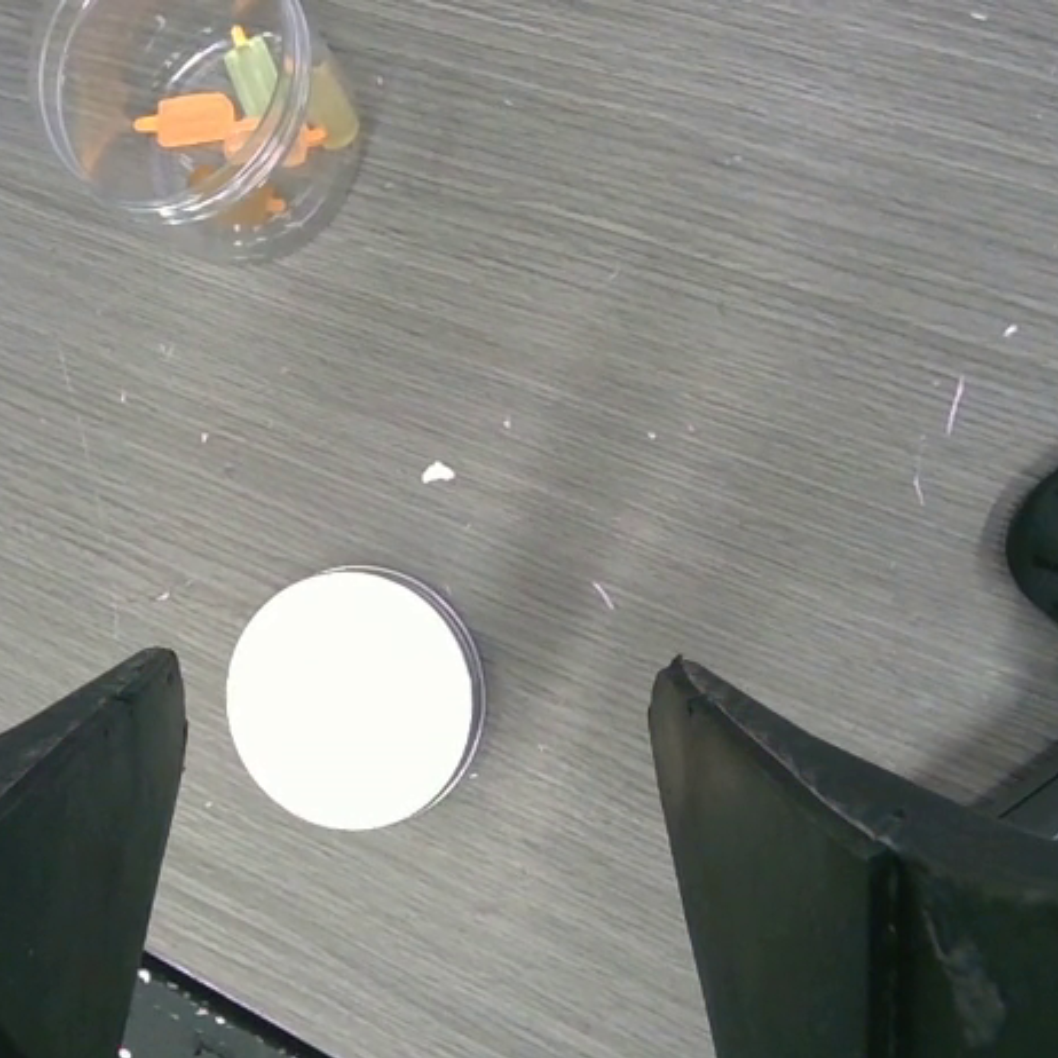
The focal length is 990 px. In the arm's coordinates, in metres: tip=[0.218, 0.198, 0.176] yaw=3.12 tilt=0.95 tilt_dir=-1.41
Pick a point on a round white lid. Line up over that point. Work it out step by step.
Round white lid: pixel (349, 692)
Where the gripper would land: (553, 649)
Error right in the image ~ -0.063 m
Error up in the image ~ -0.013 m
Image right, in the arm's axes = (cos(yaw), sin(yaw)) = (cos(3.12), sin(3.12)) = (-1.000, 0.022)
Image up, in the arm's axes = (-sin(yaw), cos(yaw)) = (-0.022, -1.000)
Move = error right * image right + error up * image up = -0.063 * (-1.000, 0.022) + (-0.013) * (-0.022, -1.000) = (0.063, 0.012) m
New position = tip + move = (0.218, 0.198) + (0.063, 0.012) = (0.281, 0.210) m
Distance to move = sqrt(0.063**2 + 0.012**2) = 0.064 m
Lined up before moving (within 0.02 m)? 0.064 >= 0.02, so no
